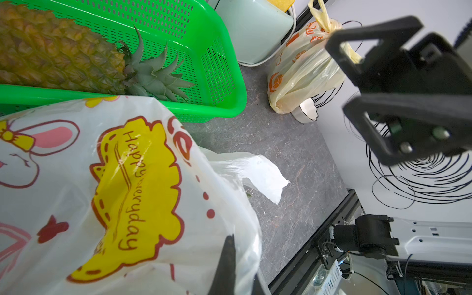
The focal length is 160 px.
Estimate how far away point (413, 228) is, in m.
0.356
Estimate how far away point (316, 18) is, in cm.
43.4
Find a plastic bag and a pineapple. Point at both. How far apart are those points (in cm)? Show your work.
Plastic bag: at (305, 73), depth: about 44.9 cm
Pineapple: at (53, 54), depth: about 16.5 cm
Gap across the image: about 39.1 cm
Depth gap = 44.9 - 16.5 = 28.4 cm
Distance = sqrt(gap across the image^2 + depth gap^2) = sqrt(39.1^2 + 28.4^2) = 48.3 cm
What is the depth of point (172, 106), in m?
0.218
